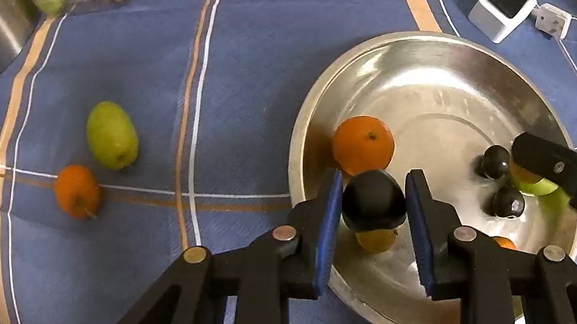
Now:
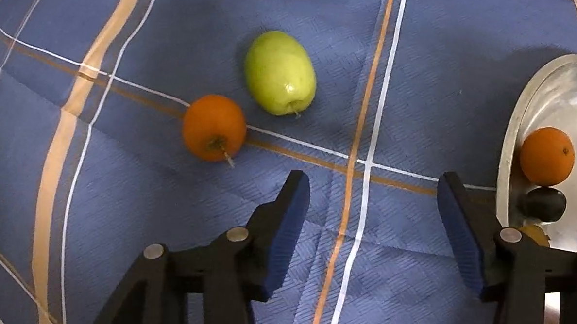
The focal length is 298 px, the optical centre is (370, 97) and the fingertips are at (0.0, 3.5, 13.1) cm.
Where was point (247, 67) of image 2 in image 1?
[88, 137]
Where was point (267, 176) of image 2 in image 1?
[122, 223]
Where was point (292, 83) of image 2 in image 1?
[115, 141]
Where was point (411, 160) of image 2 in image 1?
[226, 183]
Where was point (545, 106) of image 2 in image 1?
[357, 96]
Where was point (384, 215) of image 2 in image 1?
[215, 236]
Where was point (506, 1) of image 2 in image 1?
[314, 7]
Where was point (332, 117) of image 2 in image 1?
[157, 161]
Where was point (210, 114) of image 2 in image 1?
[68, 181]
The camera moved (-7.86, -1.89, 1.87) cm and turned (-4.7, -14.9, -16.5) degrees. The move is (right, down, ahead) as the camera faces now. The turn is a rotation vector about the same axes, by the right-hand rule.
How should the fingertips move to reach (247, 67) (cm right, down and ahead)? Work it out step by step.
Same point in image 1: (88, 137)
Lens distortion: too large to triangulate
Estimated depth ≈ 15.3 cm
Right of the camera ≈ -6.7 cm
Down from the camera ≈ -1.7 cm
Offset = (right, down, depth) - fingertips = (-6.7, -1.7, 15.3) - (0.0, 3.5, 13.1) = (-6.7, -5.2, 2.2) cm
If I closed now, would that point be between the fingertips? no
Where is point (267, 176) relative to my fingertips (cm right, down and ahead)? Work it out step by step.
Same point in image 1: (122, 223)
Lens distortion: too large to triangulate
Estimated depth ≈ 15.6 cm
Right of the camera ≈ -5.7 cm
Down from the camera ≈ 4.4 cm
Offset = (right, down, depth) - fingertips = (-5.7, 4.4, 15.6) - (0.0, 3.5, 13.1) = (-5.7, 0.9, 2.5) cm
If I closed now, would that point be between the fingertips? no
